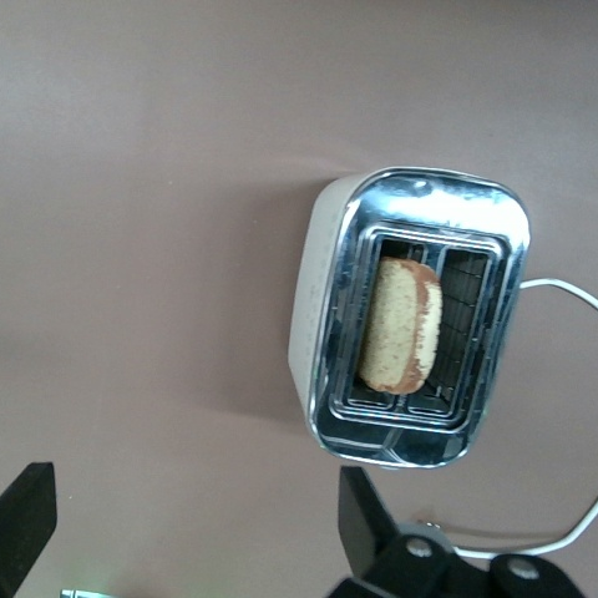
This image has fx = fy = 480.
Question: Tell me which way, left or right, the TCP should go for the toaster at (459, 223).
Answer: The answer is right.

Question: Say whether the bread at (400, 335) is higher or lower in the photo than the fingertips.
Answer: The bread at (400, 335) is higher in the photo.

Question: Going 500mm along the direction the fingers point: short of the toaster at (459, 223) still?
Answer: no

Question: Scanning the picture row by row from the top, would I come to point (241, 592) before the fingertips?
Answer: No.

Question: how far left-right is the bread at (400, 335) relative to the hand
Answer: Maybe 14.0cm to the right.

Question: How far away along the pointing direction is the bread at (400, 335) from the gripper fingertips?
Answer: 20.4cm along the approach axis.

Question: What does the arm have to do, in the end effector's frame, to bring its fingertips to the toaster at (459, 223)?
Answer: Shift 18.7cm to the right, 9.5cm up and 21.7cm forward.

